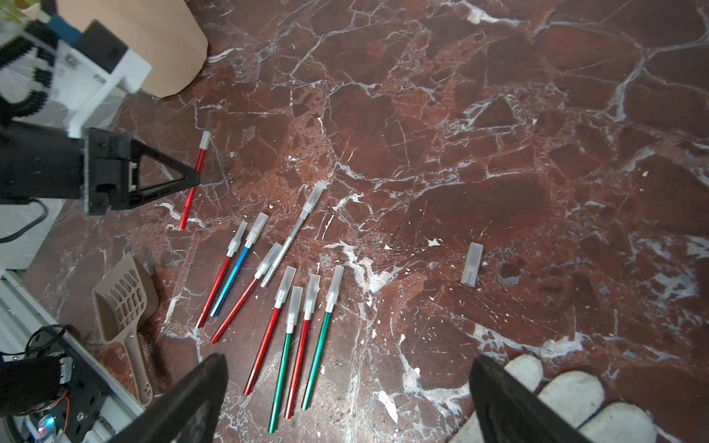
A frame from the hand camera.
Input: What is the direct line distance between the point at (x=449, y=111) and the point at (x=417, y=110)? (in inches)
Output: 1.5 in
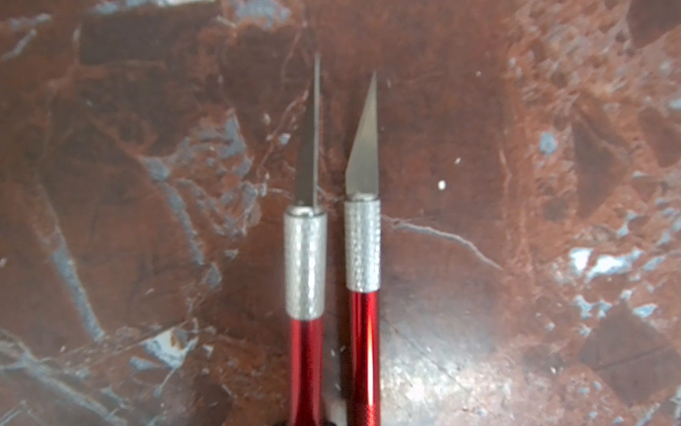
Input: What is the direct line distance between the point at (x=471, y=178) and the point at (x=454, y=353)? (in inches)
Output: 1.7 in
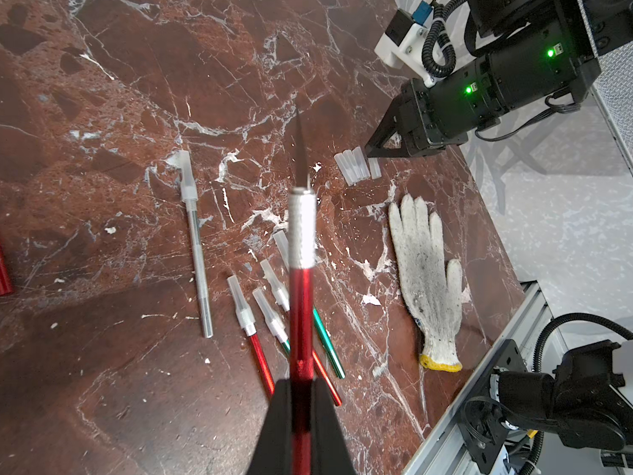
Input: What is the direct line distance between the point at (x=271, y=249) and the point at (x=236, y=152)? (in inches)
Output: 3.8 in
